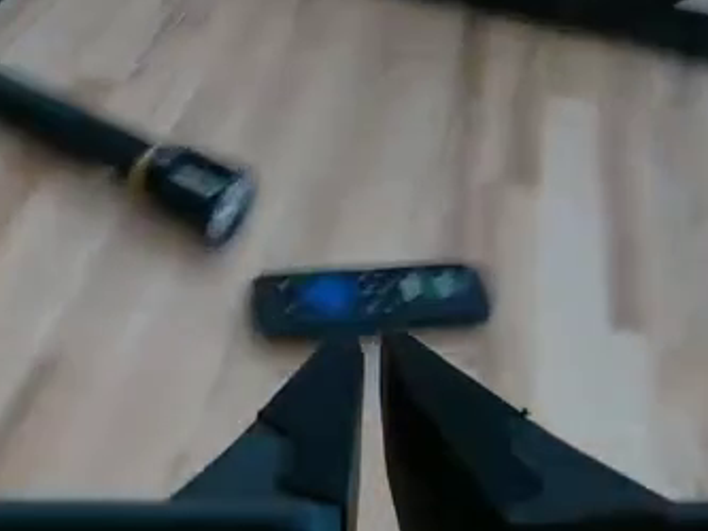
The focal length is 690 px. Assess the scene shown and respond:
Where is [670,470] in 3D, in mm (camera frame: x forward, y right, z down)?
(375, 166, 108)

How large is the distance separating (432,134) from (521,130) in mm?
77

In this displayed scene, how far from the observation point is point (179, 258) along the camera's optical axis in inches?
16.37

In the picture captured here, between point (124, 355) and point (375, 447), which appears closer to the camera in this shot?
point (375, 447)

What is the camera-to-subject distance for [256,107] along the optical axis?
52.7 centimetres

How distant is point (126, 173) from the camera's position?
0.412 metres

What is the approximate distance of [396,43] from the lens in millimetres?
618

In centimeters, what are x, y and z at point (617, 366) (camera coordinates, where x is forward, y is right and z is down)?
(41.6, 15.4, 5.9)

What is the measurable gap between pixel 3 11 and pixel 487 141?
0.422 metres

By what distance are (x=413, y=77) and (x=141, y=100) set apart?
8.93 inches

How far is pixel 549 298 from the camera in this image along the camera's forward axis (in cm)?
44.3

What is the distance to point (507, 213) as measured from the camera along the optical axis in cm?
48.9

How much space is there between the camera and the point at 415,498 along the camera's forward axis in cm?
8.3

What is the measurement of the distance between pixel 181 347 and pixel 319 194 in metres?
0.153

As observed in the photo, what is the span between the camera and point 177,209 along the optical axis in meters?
0.398

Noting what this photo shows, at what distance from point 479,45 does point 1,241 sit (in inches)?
17.46

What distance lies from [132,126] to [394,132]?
0.644 ft

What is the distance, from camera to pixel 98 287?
1.284 feet

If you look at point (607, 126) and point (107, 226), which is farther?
point (607, 126)

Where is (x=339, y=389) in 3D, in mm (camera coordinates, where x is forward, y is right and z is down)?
(83, -2, 15)

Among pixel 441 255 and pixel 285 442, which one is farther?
pixel 441 255

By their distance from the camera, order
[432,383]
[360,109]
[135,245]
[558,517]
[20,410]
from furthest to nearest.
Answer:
[360,109] > [135,245] > [20,410] > [432,383] > [558,517]

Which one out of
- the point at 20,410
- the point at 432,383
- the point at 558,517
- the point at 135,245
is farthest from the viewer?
the point at 135,245
